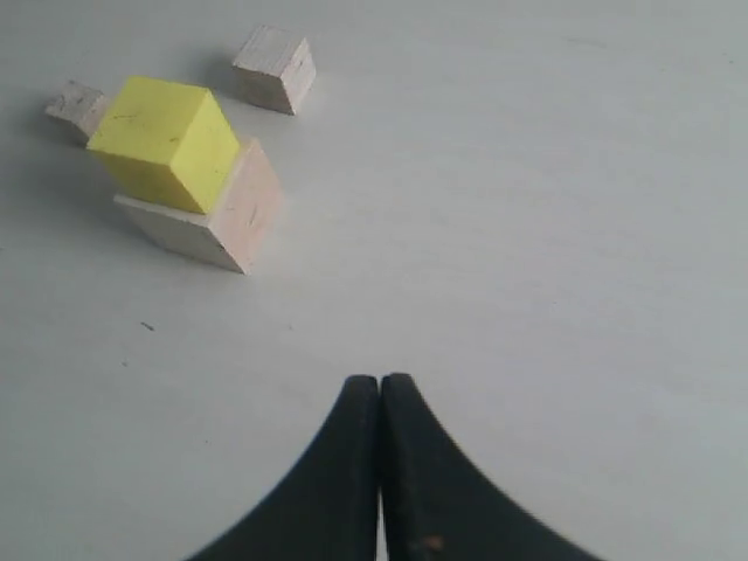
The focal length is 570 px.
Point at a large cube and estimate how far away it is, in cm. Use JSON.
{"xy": [228, 221], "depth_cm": 41.6}
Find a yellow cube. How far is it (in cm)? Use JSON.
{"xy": [170, 139], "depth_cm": 35.3}
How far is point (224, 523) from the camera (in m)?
0.39
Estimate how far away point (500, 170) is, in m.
0.47
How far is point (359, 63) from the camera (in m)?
0.55
